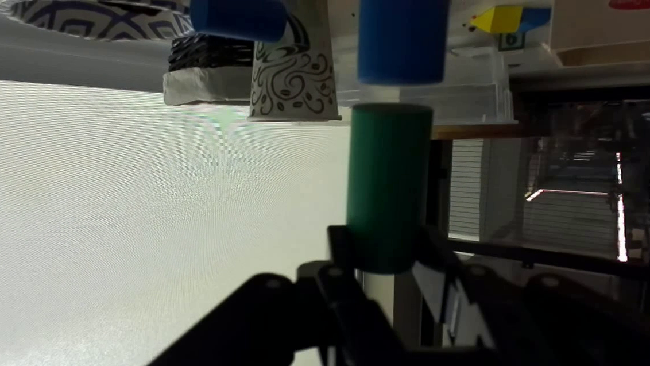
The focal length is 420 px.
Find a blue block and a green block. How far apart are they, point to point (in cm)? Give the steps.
Blue block: pixel (402, 43), depth ≈ 13.3 cm
Green block: pixel (389, 178), depth ≈ 14.3 cm
Gap across the image ≈ 4.2 cm
Depth gap = 14.3 − 13.3 = 1.0 cm
Total distance = √(gap across the image² + depth gap²) = √(4.2² + 1.0²) = 4.3 cm
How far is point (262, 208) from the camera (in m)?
0.918
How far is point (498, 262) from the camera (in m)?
1.353
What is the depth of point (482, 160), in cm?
137.0
